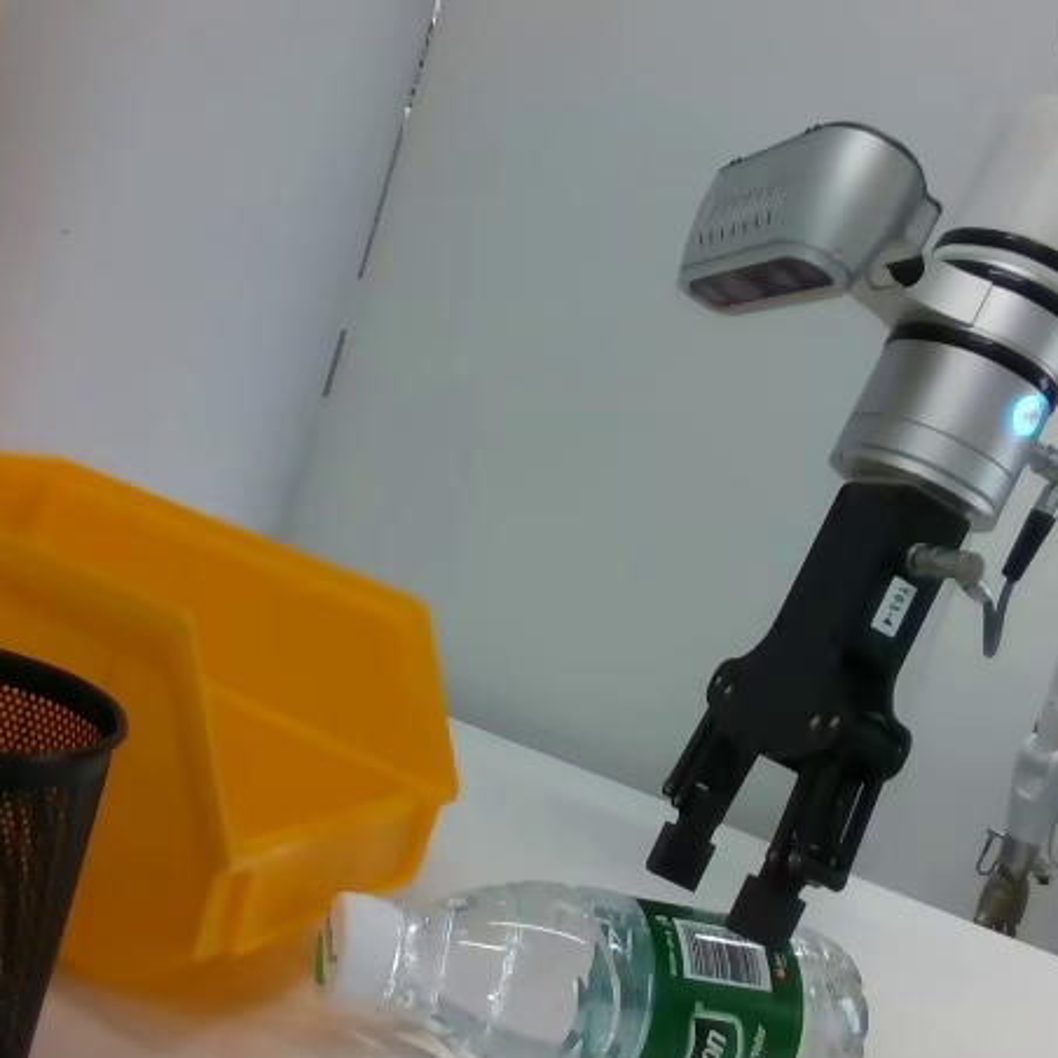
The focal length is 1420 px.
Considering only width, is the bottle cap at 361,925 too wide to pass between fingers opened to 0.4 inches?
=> Yep.
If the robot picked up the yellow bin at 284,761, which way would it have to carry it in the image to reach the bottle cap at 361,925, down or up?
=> down
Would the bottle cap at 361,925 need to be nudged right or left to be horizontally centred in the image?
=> right
